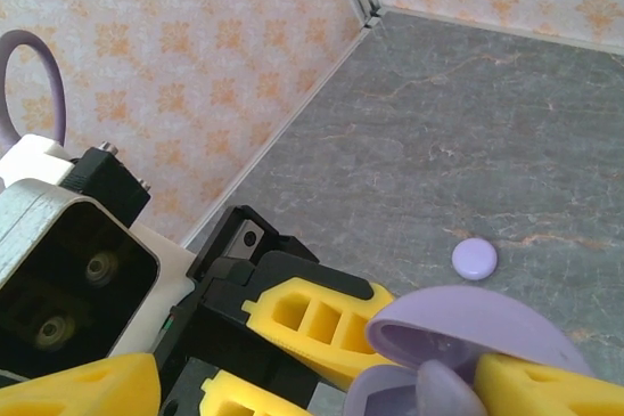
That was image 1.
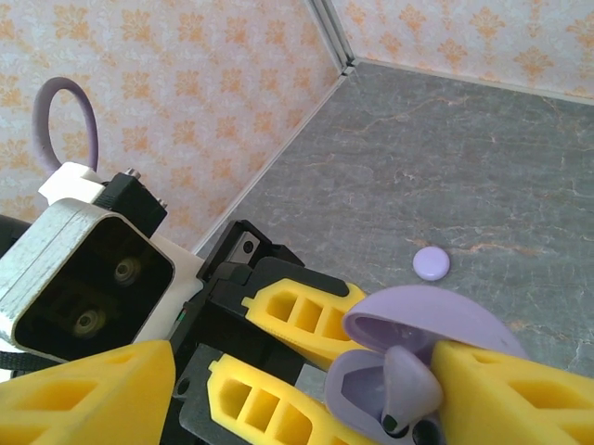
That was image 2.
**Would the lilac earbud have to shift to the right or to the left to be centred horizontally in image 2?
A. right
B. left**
B.

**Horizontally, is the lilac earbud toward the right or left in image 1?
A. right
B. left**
A.

